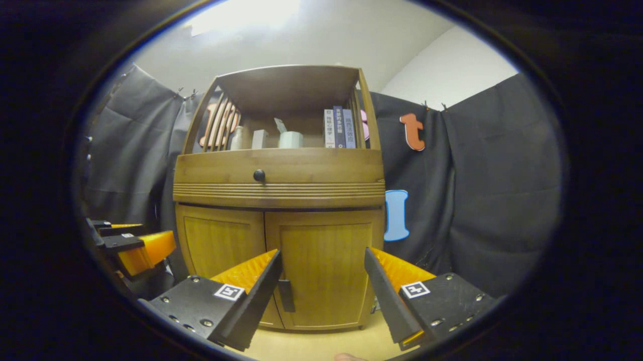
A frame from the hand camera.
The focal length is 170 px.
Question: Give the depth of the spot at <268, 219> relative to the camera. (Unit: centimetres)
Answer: approximately 34.2 cm

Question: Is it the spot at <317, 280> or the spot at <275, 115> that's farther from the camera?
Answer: the spot at <275, 115>

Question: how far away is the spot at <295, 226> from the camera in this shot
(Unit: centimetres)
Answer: approximately 34.6 cm

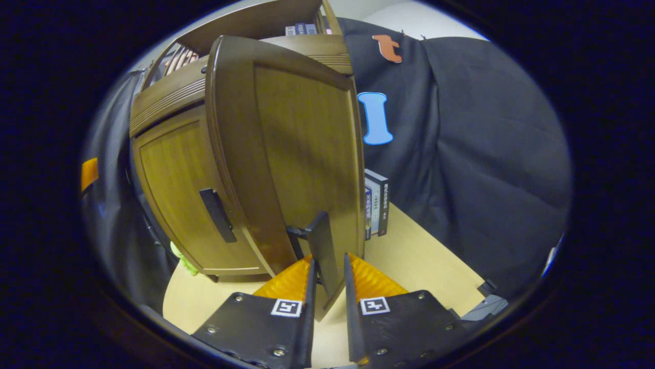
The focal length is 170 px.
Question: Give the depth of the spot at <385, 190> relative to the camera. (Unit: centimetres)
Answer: approximately 56.4 cm

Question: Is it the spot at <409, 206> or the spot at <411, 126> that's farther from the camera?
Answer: the spot at <409, 206>

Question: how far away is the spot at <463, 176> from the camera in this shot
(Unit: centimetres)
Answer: approximately 69.0 cm

